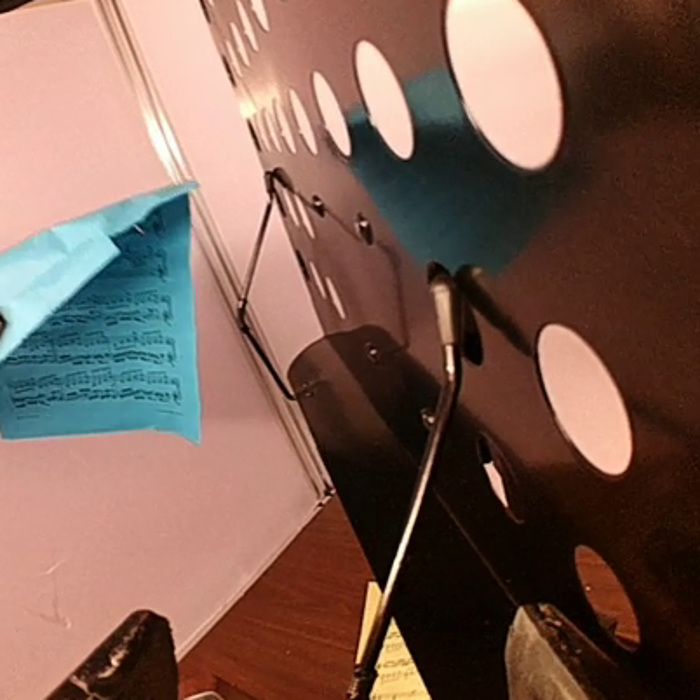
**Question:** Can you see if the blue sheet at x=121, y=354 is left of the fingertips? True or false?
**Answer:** True

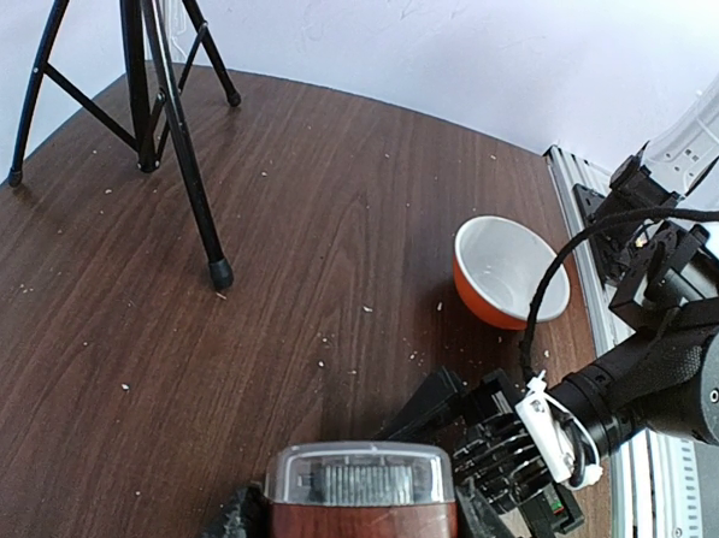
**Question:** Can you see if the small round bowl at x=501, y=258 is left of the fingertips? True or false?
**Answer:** False

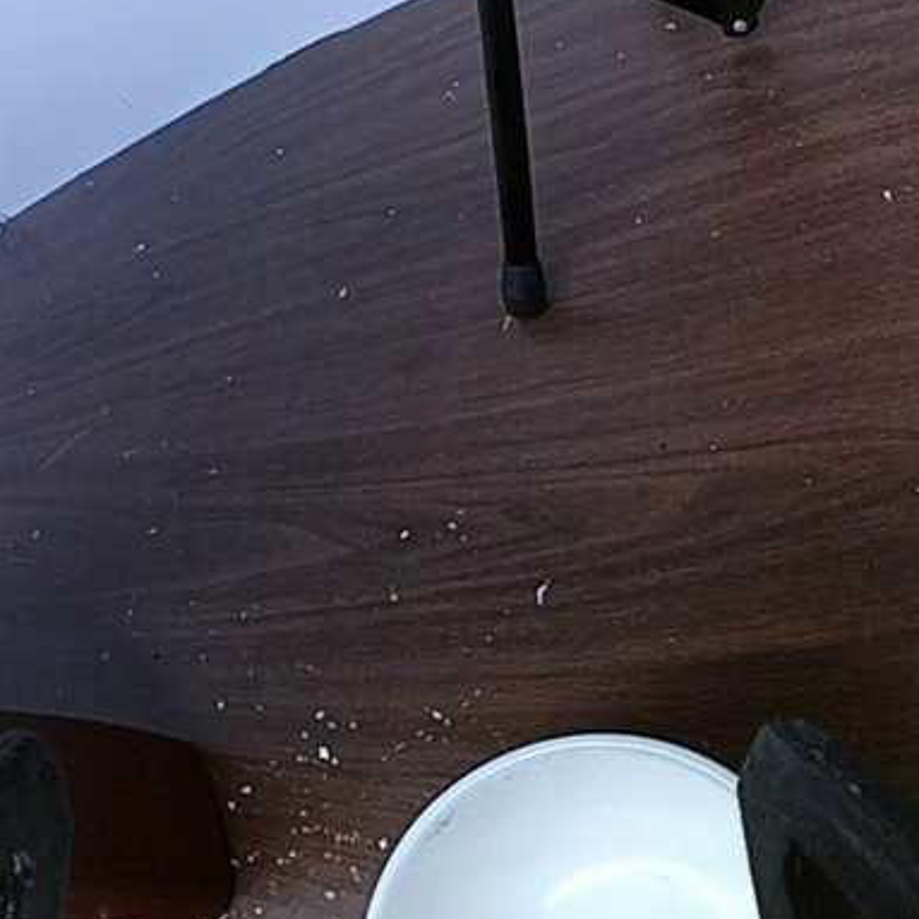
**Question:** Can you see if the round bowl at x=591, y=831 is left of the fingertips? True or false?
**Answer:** False

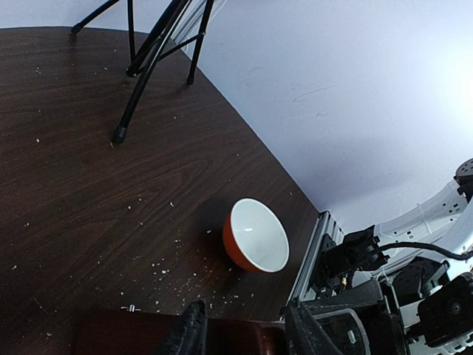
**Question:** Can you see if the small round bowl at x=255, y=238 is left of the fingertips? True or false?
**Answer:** False

